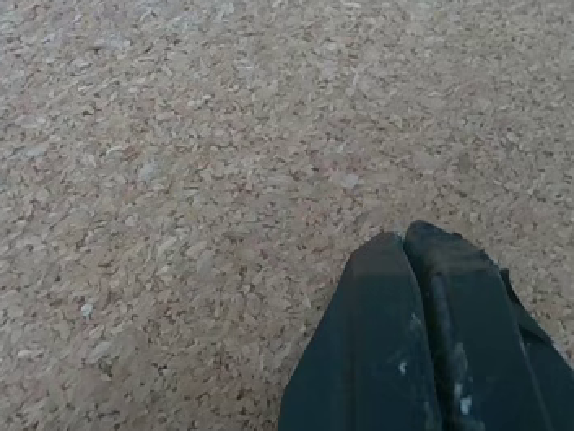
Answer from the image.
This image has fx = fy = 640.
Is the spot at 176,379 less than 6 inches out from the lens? yes
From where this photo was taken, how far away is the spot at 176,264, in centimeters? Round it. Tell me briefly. Seen from the camera, the spot at 176,264 lies at a depth of 11 centimeters.
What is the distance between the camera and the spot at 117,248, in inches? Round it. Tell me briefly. The camera is separated from the spot at 117,248 by 4 inches.
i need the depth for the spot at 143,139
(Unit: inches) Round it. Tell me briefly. The spot at 143,139 lies at roughly 5 inches from the camera.
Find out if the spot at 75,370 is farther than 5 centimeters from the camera yes
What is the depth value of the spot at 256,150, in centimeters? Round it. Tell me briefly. The depth of the spot at 256,150 is 12 centimeters.
